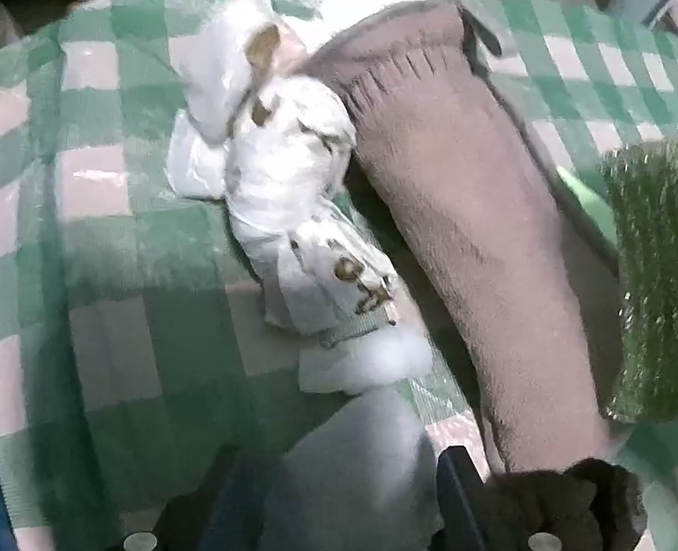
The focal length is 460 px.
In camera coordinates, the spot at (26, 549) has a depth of 112 mm.
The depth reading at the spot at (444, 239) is 152 mm.
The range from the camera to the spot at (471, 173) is 155 mm.
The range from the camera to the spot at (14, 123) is 171 mm.
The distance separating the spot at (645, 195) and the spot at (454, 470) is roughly 117 mm.
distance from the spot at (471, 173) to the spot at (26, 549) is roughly 208 mm
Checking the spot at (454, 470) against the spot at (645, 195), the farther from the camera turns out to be the spot at (645, 195).
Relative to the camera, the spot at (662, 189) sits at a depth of 130 mm.
